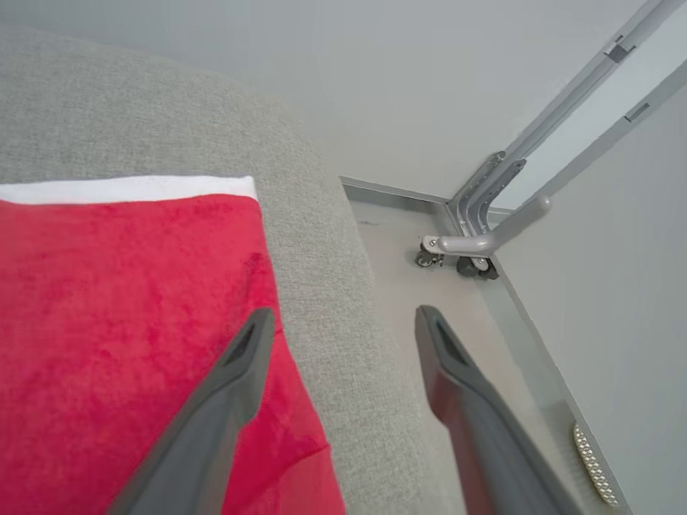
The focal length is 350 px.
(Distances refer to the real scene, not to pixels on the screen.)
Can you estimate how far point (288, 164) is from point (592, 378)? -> Estimated: 58.4 cm.
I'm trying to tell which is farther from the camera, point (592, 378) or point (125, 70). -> Point (592, 378), it's more distant.
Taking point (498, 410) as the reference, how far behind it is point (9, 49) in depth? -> I'd say 14.4 cm.
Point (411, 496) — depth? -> Point (411, 496) sits about 15.4 cm away.
